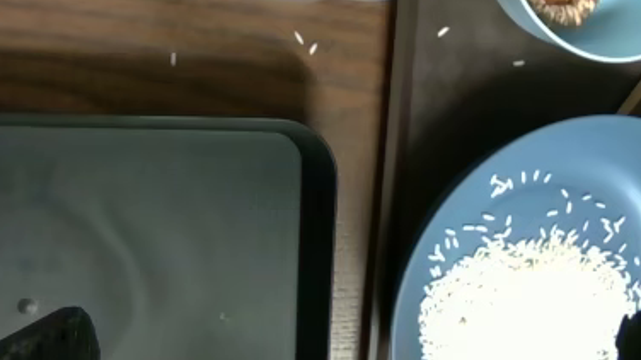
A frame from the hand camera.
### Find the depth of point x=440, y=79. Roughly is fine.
28 centimetres.

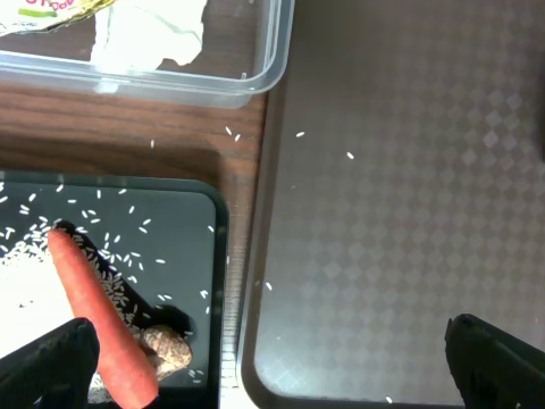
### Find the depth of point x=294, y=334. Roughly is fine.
30 centimetres.

